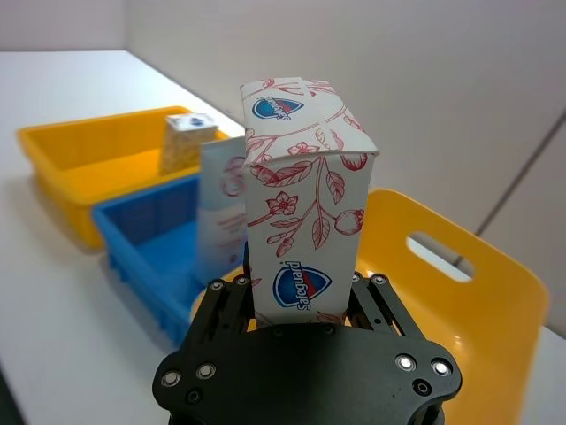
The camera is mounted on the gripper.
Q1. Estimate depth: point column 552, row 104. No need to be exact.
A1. 14 inches or so.

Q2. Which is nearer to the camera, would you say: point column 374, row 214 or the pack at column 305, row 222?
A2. Should be the pack at column 305, row 222.

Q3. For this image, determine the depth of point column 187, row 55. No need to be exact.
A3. Roughly 29 inches from the viewpoint.

